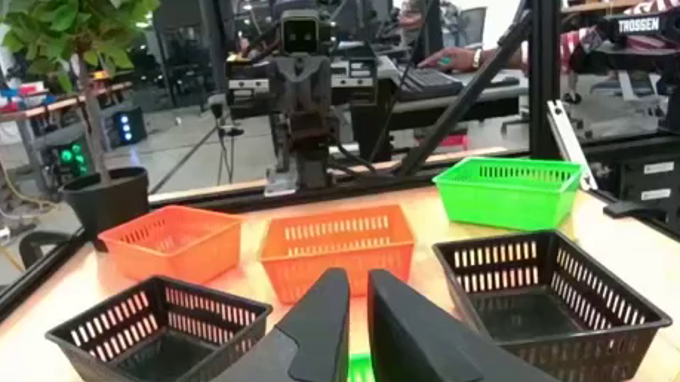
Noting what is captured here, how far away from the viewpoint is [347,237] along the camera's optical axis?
562 millimetres

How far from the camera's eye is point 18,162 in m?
4.402

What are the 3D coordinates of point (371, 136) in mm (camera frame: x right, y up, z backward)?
(68, 120, -1089)

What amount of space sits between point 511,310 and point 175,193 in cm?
67.6

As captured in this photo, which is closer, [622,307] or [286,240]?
[622,307]

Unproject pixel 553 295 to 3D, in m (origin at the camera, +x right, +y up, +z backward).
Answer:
(0.184, -0.091, -0.422)

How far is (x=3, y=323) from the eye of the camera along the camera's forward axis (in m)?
0.500

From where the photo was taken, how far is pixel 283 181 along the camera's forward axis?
811 mm

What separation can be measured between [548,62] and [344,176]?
35.7 cm

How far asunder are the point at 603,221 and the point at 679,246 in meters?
0.087

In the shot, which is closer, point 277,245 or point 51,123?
point 277,245

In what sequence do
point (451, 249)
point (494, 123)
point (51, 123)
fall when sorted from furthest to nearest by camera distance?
point (51, 123) → point (494, 123) → point (451, 249)

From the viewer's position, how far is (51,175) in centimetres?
454.3

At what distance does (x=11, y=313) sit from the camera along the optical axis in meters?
0.518

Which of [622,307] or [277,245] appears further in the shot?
[277,245]

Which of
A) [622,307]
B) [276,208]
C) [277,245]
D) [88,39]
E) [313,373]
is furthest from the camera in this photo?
[276,208]

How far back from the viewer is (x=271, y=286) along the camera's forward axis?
466 mm

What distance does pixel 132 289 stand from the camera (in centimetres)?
43.1

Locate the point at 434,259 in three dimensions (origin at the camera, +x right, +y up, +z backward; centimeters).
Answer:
(10.2, -7.5, -52.3)

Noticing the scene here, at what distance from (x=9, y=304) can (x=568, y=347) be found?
567 mm

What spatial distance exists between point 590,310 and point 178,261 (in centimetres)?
38.5

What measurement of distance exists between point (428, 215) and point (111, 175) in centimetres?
48.0

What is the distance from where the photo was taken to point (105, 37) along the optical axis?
0.617 m
